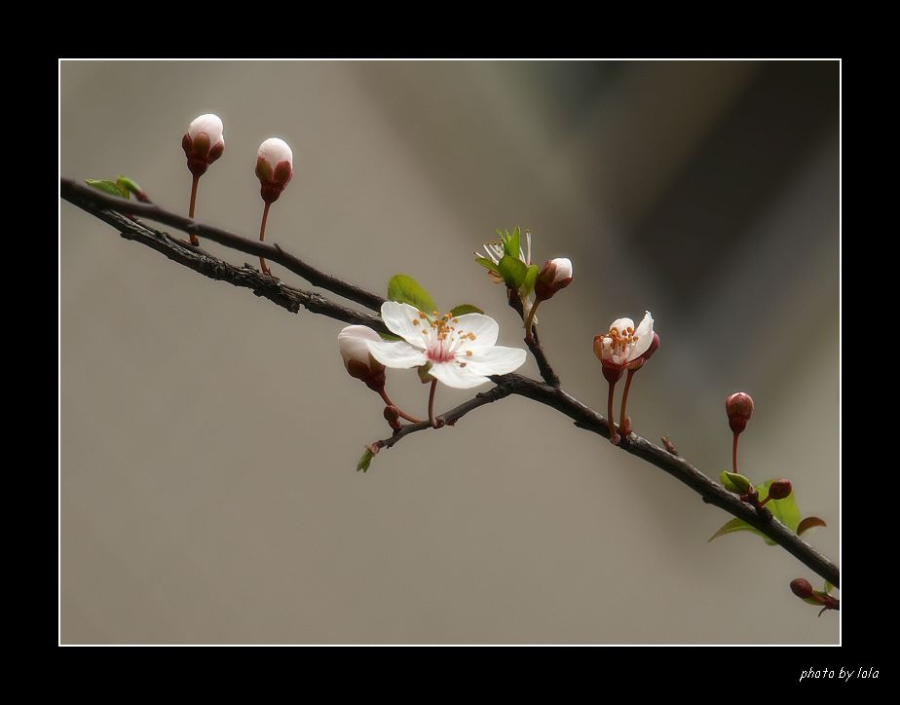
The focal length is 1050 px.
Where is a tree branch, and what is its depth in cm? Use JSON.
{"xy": [458, 413], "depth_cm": 16.1}
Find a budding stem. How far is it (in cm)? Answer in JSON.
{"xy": [263, 238], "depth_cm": 16.3}
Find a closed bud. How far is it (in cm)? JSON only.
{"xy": [274, 167], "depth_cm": 17.4}
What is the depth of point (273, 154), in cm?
17.4
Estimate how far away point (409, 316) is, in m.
0.164
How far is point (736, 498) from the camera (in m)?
0.181
